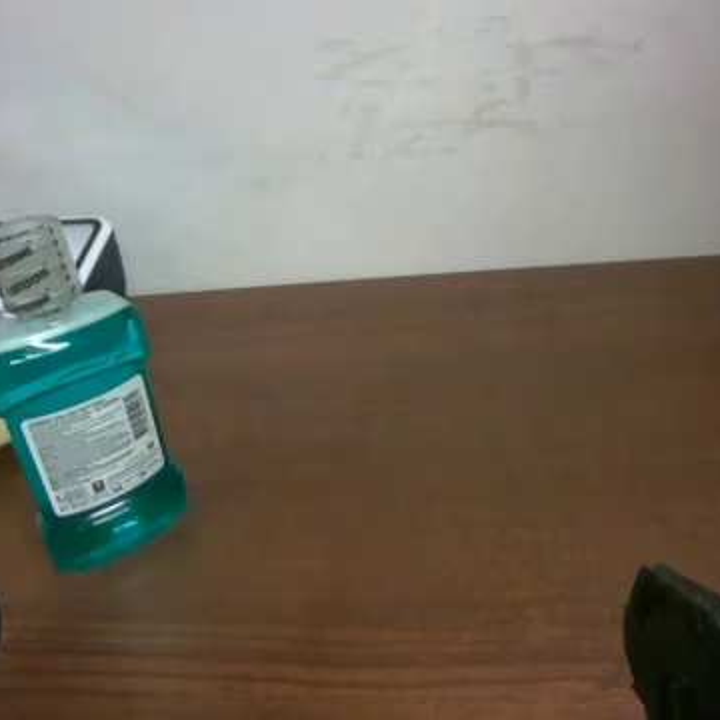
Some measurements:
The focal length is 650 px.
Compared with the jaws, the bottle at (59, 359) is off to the left.
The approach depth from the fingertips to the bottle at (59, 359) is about 18.1 cm.
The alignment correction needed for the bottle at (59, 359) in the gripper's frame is 10.9 cm left and 4.5 cm down.
